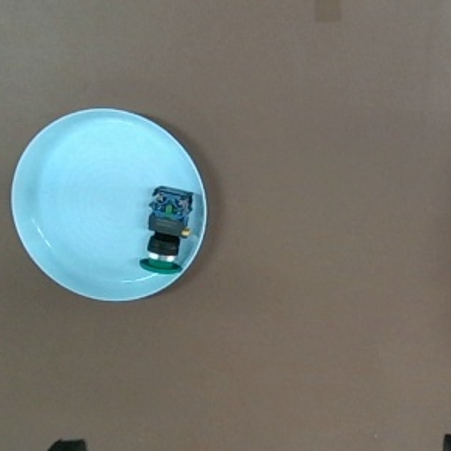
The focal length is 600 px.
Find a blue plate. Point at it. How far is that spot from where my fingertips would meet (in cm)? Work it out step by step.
Where the fingertips would meet: at (269, 447), depth ≈ 16.4 cm
Blue plate: at (87, 179), depth ≈ 57.3 cm
Forward = object depth − fingertip depth = 57.3 − 16.4 = 40.9 cm
Right of the fingertips ≈ -20.0 cm
Down from the fingertips ≈ -10.2 cm
Total distance = √(forward² + right² + down²) = √(40.9² + (-20.0)² + (-10.2)²) = 46.7 cm
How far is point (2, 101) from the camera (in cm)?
56.3
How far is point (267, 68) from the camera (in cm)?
55.2
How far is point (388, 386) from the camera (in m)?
0.619
